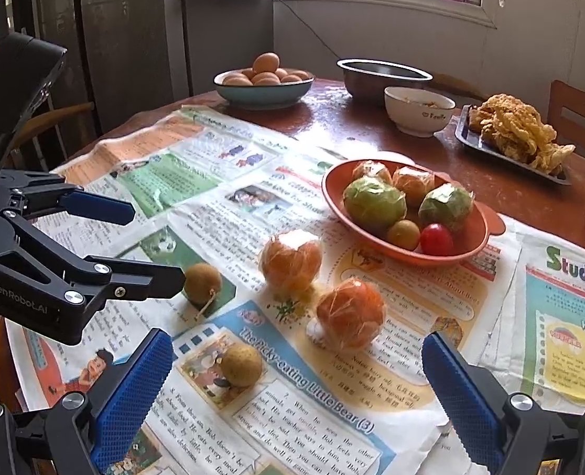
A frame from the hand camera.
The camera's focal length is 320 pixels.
At what distance from the camera does pixel <571, 257> appear in mm? Just the number.
233
Pick the nearer of pixel <358, 77> and pixel <350, 350>.
pixel <350, 350>
Now find how far pixel <327, 436> is from pixel <571, 257>. Measure in mm. Just the number.
291
Not the pixel distance, the real one: how far is pixel <358, 77> from pixel <223, 418> in mm? Just the number.
558
Next: pixel <223, 418> or pixel <412, 346>, which is closer to the camera?
pixel <223, 418>
